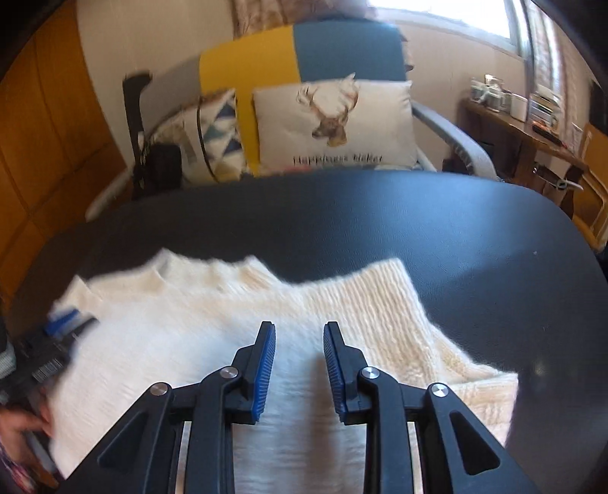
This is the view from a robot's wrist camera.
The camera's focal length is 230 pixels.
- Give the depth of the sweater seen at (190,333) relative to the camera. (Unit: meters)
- The sweater seen at (190,333) has a depth from the camera of 0.153 m.
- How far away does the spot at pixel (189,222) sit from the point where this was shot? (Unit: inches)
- The camera sees the spot at pixel (189,222) at a depth of 11.3 in.
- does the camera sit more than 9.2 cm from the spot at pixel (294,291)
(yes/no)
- yes
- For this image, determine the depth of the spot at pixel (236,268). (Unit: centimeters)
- The spot at pixel (236,268) appears at a camera distance of 19.7 cm.
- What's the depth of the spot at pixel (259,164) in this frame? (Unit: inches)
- The camera is separated from the spot at pixel (259,164) by 28.6 in.
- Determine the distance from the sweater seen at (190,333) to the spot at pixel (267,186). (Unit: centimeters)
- As the crow flies, the sweater seen at (190,333) to the spot at pixel (267,186) is 22.8 cm.
